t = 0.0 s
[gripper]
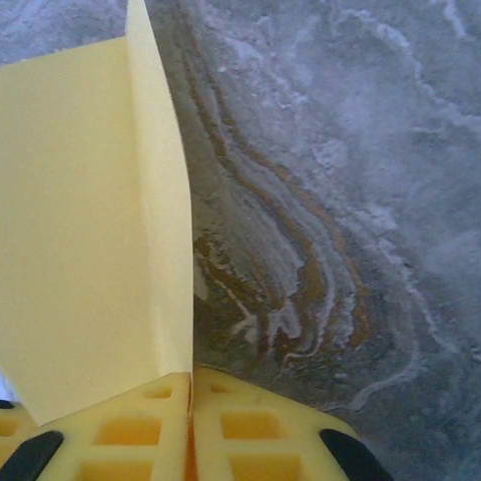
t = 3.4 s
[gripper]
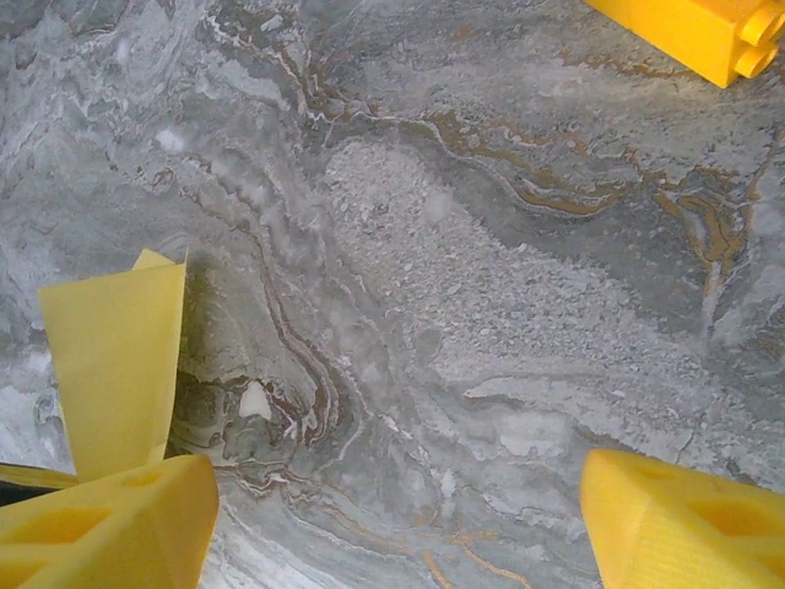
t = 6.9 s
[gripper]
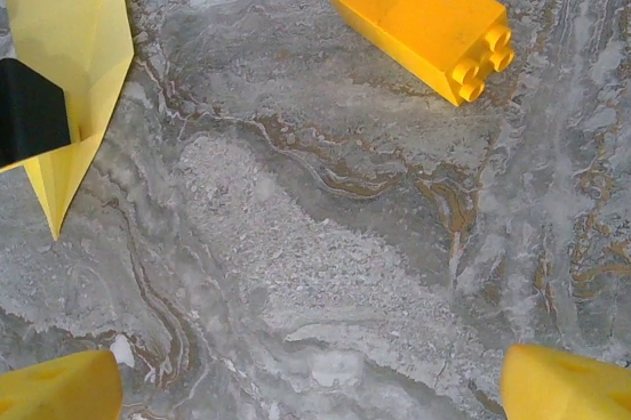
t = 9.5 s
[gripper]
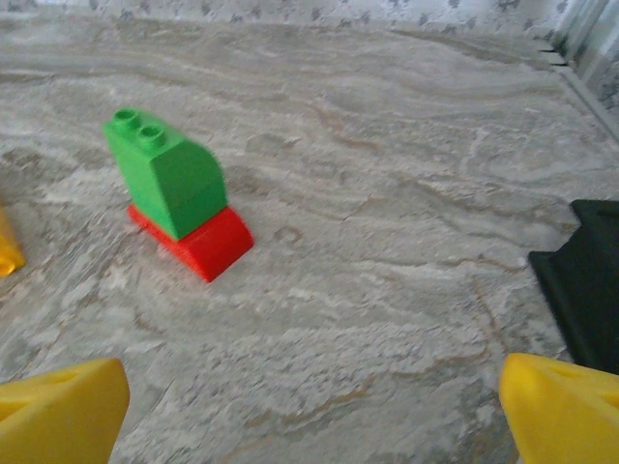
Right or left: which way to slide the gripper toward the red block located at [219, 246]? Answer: Left
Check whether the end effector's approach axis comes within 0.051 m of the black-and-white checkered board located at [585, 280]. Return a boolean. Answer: False
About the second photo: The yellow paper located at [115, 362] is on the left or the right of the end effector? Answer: Left
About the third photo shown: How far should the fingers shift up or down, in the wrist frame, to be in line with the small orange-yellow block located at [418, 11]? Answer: Up by 0.065 m
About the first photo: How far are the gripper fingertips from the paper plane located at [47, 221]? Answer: Around 0.058 m
